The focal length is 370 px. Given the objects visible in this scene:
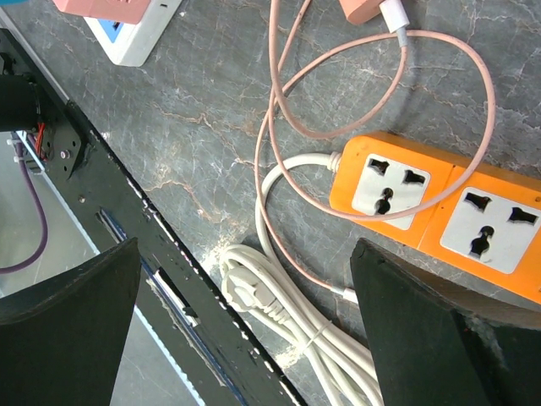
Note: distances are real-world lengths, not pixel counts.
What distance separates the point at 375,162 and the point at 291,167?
6.7 centimetres

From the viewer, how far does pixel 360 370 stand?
247 millimetres

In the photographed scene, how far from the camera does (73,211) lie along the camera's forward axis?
0.431 m

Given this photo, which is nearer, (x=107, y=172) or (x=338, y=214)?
(x=338, y=214)

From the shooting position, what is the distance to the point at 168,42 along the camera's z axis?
11.70 inches

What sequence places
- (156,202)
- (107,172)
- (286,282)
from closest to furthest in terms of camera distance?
(286,282) → (156,202) → (107,172)

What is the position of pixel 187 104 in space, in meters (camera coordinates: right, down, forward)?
(-0.070, -0.082, 0.302)

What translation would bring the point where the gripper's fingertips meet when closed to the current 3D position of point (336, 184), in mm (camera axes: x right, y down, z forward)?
(49, -28, 67)

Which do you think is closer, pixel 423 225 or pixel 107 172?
pixel 423 225

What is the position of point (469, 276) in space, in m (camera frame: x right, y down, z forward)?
(0.116, 0.043, 0.219)

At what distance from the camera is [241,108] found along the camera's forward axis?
10.83 inches

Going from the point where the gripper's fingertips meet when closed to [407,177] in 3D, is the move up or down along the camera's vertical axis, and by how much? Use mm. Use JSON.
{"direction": "up", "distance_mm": 31}

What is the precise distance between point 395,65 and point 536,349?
18.9cm

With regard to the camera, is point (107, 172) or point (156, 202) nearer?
point (156, 202)

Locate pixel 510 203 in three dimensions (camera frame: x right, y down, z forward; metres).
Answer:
(0.109, 0.000, 0.172)

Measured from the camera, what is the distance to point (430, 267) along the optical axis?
0.753 ft

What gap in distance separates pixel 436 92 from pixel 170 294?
30.1 centimetres

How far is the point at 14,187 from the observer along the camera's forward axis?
0.513 meters

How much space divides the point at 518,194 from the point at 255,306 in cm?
18.5

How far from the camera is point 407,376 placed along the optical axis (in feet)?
0.326

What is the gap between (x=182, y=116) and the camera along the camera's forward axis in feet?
1.011

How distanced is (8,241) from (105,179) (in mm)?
327

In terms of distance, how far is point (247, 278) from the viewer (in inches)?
10.63

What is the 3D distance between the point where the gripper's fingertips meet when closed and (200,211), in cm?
18.2

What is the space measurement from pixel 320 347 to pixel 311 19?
0.218 m

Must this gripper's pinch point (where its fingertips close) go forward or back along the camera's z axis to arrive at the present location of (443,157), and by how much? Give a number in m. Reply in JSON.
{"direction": "forward", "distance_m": 0.041}

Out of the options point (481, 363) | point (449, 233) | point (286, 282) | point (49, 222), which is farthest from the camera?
point (49, 222)
